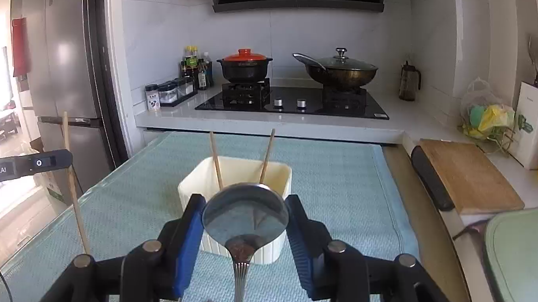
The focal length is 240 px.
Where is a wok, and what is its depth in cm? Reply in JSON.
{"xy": [340, 70], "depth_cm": 81.7}
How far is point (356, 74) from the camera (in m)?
0.823
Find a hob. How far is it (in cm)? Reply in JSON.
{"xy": [291, 104], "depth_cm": 95.7}
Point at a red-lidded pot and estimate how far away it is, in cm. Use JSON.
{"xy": [246, 64], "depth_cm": 98.2}
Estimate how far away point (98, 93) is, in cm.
87.5
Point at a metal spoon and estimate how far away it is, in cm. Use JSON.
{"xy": [246, 214], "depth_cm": 10.4}
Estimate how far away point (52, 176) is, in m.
1.460
